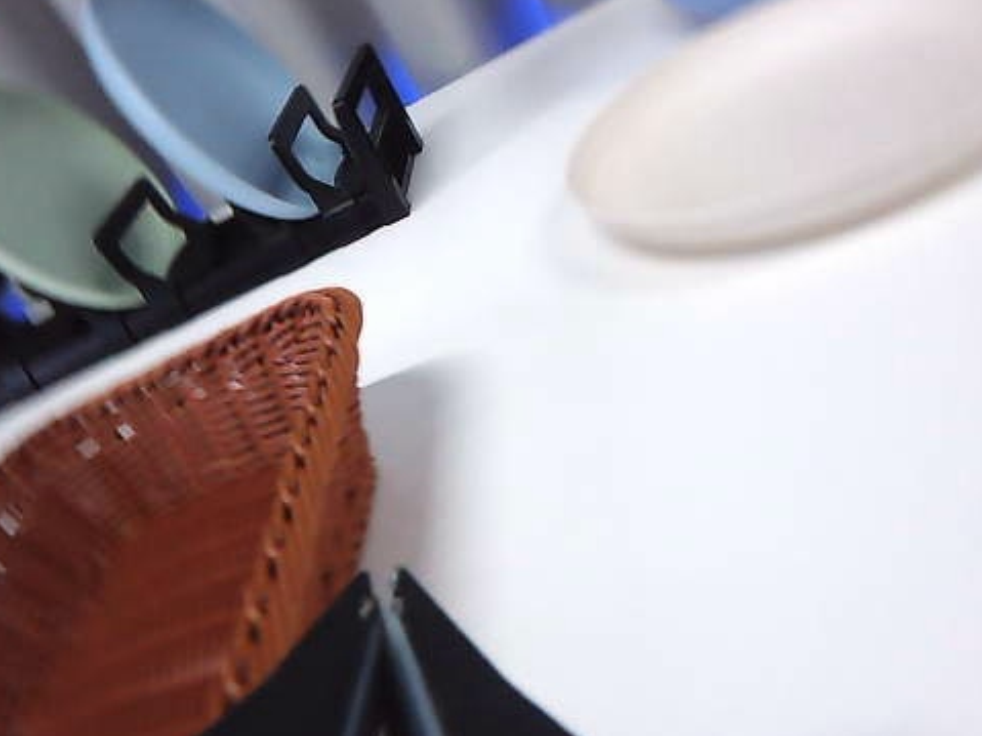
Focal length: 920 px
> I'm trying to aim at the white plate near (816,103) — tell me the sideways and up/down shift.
Right: 19.0 centimetres; up: 5.4 centimetres.
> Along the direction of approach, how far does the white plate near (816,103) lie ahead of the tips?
31.3 centimetres.
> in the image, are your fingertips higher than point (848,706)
Yes.
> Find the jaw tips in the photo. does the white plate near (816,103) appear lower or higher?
Higher.
